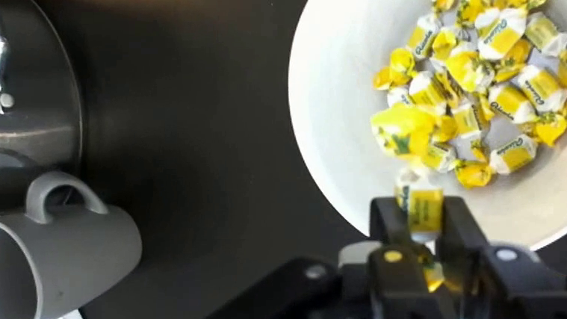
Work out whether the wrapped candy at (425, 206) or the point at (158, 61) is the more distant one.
the point at (158, 61)
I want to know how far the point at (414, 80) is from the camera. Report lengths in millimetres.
296 millimetres
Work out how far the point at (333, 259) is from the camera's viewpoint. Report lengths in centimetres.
38.1 centimetres
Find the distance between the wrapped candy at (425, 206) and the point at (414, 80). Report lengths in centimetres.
14.6 centimetres
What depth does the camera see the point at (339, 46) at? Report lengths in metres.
0.288 metres
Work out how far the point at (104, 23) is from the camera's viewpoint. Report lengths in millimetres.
466 millimetres
